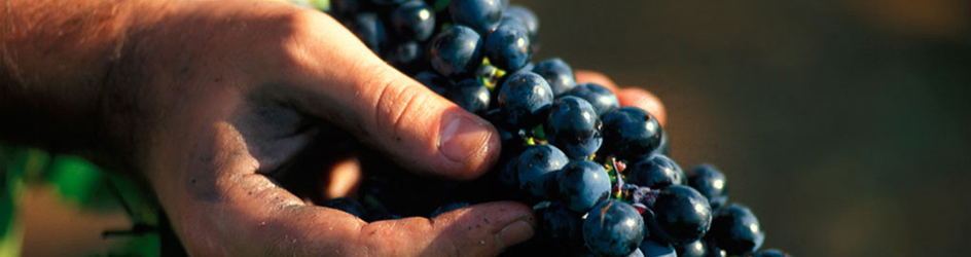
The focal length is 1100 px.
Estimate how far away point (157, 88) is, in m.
0.319
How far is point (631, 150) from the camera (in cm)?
28.7
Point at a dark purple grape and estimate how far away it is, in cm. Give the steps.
Pixel: (680, 215)
Edge pixels: (650, 225), (709, 206)
Apparent span = sqrt((709 - 650)^2 + (225 - 206)^2) = 62 px
Physical span: about 1.5 cm
Distance = focal length * physical span / apparent span = 1100 * 1.5 / 62 = 26.6 cm
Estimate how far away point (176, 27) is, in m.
0.322
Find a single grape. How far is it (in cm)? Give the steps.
Pixel: (655, 173)
Edge pixels: (623, 171), (683, 173)
Apparent span = sqrt((683 - 623)^2 + (173 - 171)^2) = 60 px
Physical span: about 1.6 cm
Distance = focal length * physical span / apparent span = 1100 * 1.6 / 60 = 29.3 cm
